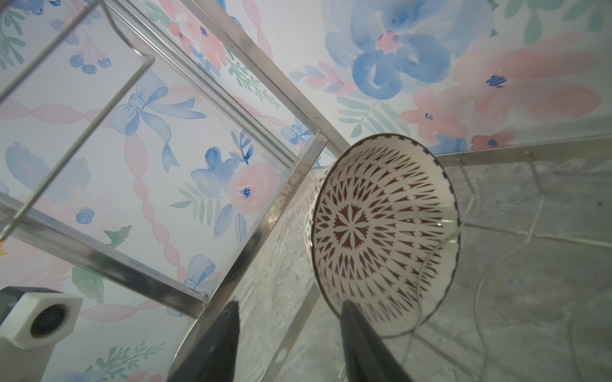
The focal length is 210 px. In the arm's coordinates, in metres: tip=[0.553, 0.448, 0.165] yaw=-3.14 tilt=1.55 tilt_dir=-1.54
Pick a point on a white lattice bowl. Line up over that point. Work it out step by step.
White lattice bowl: at (381, 237)
Spot straight below the gripper: below the picture
Error right in the picture ≈ 0.035 m
Error up in the picture ≈ 0.067 m
Picture right, in the arm's axes = (cos(yaw), sin(yaw)) = (cos(-3.14), sin(-3.14)) = (-1.000, -0.002)
Picture up, in the arm's axes = (-sin(yaw), cos(yaw)) = (0.002, -1.000)
Move = error right × picture right + error up × picture up = 0.035 × (-1.000, -0.002) + 0.067 × (0.002, -1.000) = (-0.035, -0.067) m
Goal = tip + move = (0.553, 0.448) + (-0.035, -0.067) = (0.518, 0.381) m
Length of the move = √((-0.035)² + (-0.067)²) = 0.076 m
Lined up before moving (within 0.02 m)? 0.076 ≥ 0.02, so no
